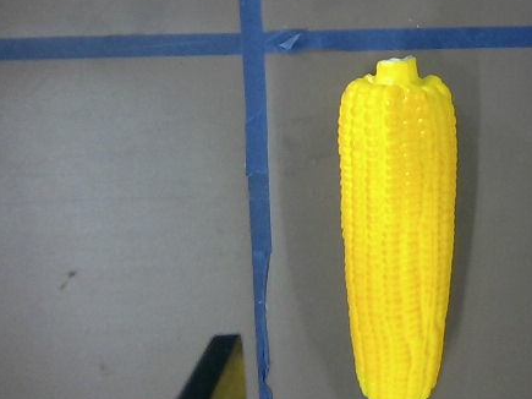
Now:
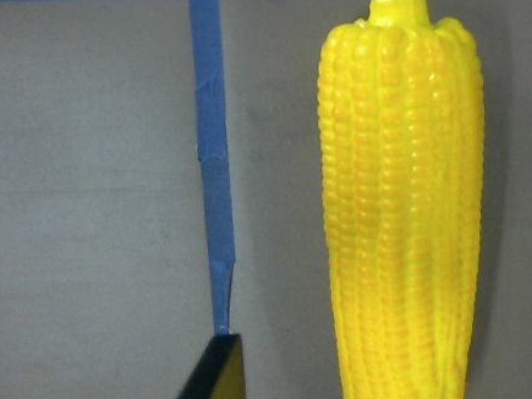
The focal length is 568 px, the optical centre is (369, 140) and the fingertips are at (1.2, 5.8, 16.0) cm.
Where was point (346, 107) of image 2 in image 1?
[360, 140]
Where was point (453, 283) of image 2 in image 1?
[433, 264]
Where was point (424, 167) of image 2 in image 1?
[414, 182]
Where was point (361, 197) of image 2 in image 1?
[369, 203]
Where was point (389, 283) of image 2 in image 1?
[388, 264]
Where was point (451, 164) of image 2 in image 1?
[433, 180]
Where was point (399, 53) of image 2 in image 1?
[397, 103]
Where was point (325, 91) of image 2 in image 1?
[345, 128]
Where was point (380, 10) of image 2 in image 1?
[384, 71]
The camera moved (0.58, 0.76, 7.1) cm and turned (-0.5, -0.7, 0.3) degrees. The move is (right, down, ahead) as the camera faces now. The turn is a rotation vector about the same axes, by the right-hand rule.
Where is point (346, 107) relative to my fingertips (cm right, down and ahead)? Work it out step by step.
In image 1: (360, 140)
Lens distortion: small
Corrected for the turn = (360, 140) rotated by (0.5, 0.7, -0.3) degrees = (367, 135)
Parallax in y = 135 − 107 = 28 px
Pixels from centre = 135 − 140 = -5 px
Depth = (focal length × move down − pixels from centre × move ahead) / parallax = (568 × 0.76 − (-5) × 7.1) / 28 = (431.68 − (-35.5)) / 28 = 467.18 / 28 = 16.7 cm
Right of the camera = (x − centre x) × depth / focal length = (346 − 369) × 16.7 / 568 = -0.7 cm
Down from the camera = (y − centre y) × depth / focal length = (107 − 140) × 16.7 / 568 = -1.0 cm
Offset = (right, down, depth) − fingertips = (-0.7, -1.0, 16.7) − (1.2, 5.8, 16.0) = (-1.9, -6.8, 0.7) cm
Between the fingers? no
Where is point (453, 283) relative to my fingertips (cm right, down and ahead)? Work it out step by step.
In image 1: (433, 264)
Lens distortion: small
Corrected for the turn = (433, 264) rotated by (0.5, 0.7, -0.3) degrees = (441, 259)
Parallax in y = 259 − 283 = -24 px
Pixels from centre = 259 − 140 = 119 px
Depth = (focal length × move down − pixels from centre × move ahead) / parallax = (568 × 0.76 − 119 × 7.1) / (-24) = (431.68 − 844.9) / (-24) = -413.22 / (-24) = 17.2 cm
Right of the camera = (x − centre x) × depth / focal length = (453 − 369) × 17.2 / 568 = 2.5 cm
Down from the camera = (y − centre y) × depth / focal length = (283 − 140) × 17.2 / 568 = 4.3 cm
Offset = (right, down, depth) − fingertips = (2.5, 4.3, 17.2) − (1.2, 5.8, 16.0) = (1.3, -1.5, 1.2) cm
Between the fingers? maybe
